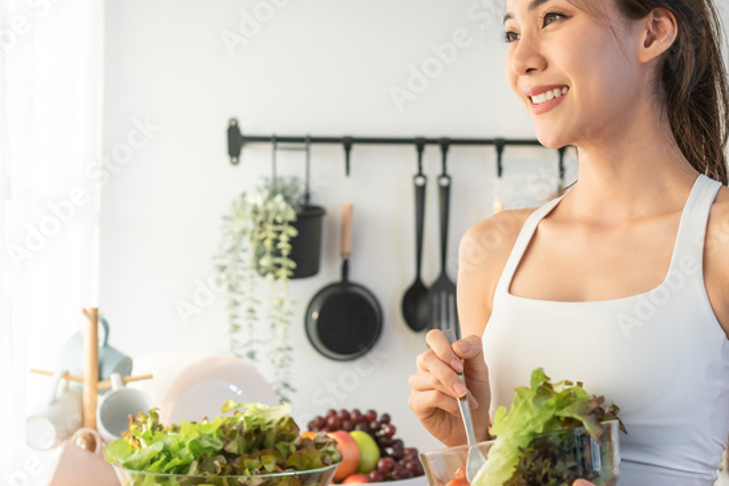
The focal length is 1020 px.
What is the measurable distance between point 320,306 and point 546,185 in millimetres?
596

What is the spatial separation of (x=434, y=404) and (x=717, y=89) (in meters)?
0.48

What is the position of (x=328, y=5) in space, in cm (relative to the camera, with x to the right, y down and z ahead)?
(-8, -56, 239)

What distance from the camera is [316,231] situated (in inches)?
90.6

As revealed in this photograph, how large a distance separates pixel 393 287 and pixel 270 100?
0.52 meters

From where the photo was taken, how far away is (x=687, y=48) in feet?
3.61

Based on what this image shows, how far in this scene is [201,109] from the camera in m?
2.38

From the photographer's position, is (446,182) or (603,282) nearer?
(603,282)

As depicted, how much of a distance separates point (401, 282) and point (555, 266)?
1.28m

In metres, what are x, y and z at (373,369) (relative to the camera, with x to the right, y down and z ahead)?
(0.02, 0.29, 2.35)

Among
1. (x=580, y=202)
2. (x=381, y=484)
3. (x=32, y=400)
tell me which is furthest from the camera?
(x=32, y=400)

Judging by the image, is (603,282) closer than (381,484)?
Yes

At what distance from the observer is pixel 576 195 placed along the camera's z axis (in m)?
1.16

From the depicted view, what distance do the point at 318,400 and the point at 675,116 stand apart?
1394 mm

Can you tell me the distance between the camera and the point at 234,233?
7.48 feet

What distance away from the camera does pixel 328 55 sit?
2.39m

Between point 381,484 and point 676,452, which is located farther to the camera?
point 381,484

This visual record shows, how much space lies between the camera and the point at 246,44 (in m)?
2.38

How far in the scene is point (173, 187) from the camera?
2.37 m

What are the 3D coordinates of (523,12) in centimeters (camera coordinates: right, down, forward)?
(17, -24, 107)

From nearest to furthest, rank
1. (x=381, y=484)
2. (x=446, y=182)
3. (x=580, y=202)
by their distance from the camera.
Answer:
(x=580, y=202)
(x=381, y=484)
(x=446, y=182)

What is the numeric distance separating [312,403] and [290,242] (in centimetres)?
38

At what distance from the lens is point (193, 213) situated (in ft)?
7.76
